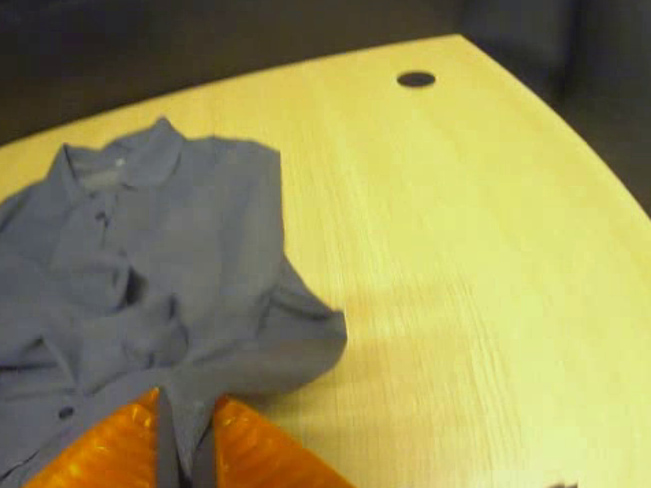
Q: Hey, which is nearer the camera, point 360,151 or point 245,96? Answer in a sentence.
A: Of point 245,96 and point 360,151, the one nearer the lens is point 360,151.
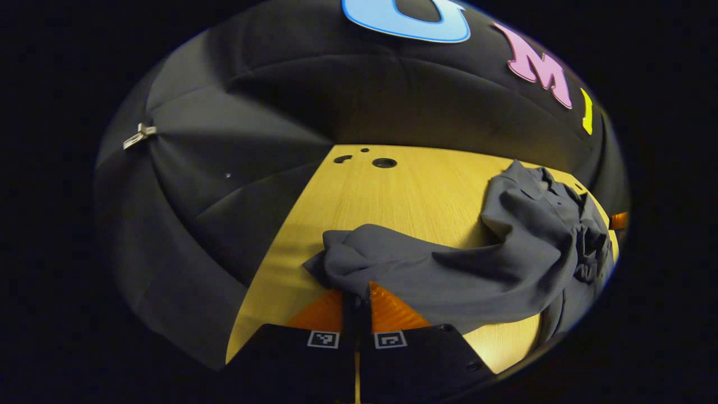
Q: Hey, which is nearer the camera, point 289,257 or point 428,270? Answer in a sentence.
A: Of point 428,270 and point 289,257, the one nearer the lens is point 428,270.
